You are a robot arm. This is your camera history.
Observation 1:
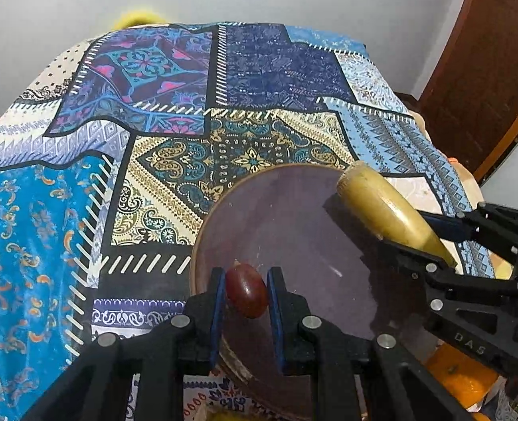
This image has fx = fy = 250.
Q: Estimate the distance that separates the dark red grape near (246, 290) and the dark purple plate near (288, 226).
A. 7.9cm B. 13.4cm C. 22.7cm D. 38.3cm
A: A. 7.9cm
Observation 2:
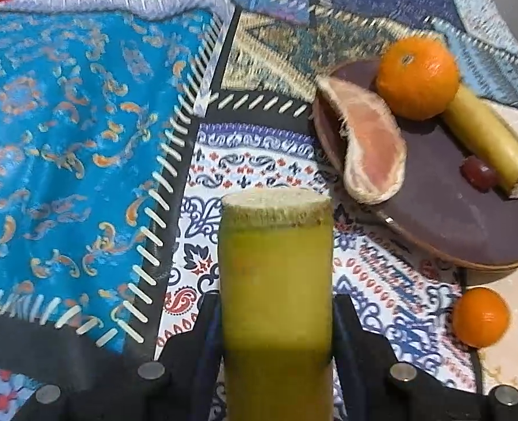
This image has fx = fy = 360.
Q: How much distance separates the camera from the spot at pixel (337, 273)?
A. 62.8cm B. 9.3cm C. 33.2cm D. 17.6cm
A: D. 17.6cm
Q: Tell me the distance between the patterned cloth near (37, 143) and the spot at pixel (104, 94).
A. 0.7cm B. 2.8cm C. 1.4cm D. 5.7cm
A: D. 5.7cm
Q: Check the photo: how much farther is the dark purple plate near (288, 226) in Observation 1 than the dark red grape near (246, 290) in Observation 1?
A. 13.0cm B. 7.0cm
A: B. 7.0cm
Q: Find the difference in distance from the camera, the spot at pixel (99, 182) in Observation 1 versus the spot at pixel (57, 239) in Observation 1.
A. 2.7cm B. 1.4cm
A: A. 2.7cm
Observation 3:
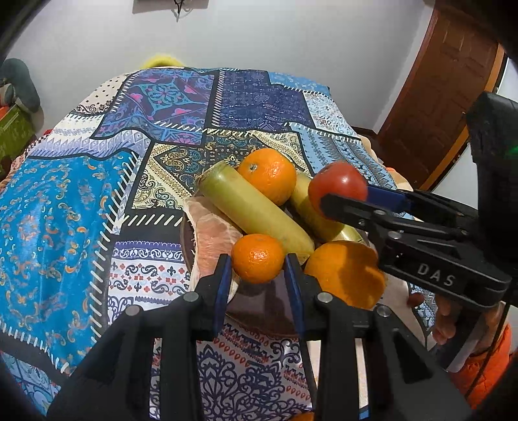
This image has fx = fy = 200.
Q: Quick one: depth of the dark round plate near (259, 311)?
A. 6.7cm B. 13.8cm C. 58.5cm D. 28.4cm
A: B. 13.8cm
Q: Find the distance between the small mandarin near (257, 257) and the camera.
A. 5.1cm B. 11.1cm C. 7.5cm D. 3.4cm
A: B. 11.1cm
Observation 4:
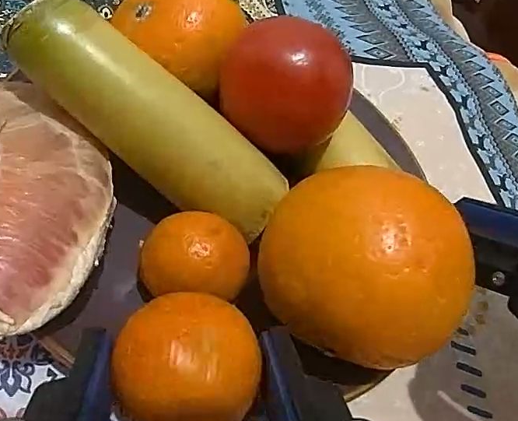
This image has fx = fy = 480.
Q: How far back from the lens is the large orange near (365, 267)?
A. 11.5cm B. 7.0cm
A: A. 11.5cm
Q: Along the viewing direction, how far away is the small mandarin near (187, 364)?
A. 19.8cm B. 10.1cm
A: B. 10.1cm
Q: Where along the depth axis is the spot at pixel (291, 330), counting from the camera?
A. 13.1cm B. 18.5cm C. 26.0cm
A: A. 13.1cm
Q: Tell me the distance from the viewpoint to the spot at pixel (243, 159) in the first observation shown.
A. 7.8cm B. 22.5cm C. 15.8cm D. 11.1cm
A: B. 22.5cm
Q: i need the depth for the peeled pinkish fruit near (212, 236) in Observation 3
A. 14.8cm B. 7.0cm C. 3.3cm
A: A. 14.8cm
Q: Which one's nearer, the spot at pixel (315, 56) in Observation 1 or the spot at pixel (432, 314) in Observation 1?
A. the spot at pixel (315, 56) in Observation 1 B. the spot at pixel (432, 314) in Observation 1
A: B. the spot at pixel (432, 314) in Observation 1
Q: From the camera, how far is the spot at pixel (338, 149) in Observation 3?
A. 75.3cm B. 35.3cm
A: B. 35.3cm
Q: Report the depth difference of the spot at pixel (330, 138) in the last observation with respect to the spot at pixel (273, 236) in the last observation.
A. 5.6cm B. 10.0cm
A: A. 5.6cm
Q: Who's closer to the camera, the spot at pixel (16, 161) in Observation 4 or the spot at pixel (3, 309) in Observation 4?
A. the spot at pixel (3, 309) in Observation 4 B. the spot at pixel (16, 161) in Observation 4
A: A. the spot at pixel (3, 309) in Observation 4
